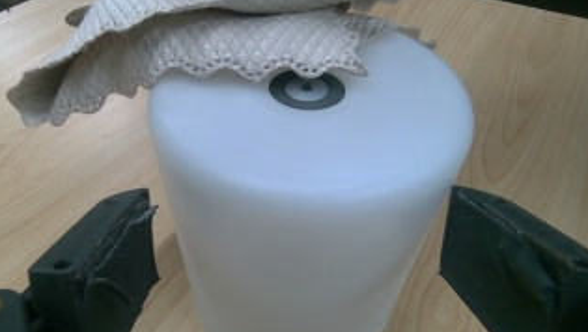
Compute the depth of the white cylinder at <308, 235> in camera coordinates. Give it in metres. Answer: 0.073 m
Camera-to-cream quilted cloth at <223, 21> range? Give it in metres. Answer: 0.086 m
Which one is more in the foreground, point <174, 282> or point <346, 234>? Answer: point <346, 234>
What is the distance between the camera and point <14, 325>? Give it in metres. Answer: 0.050 m
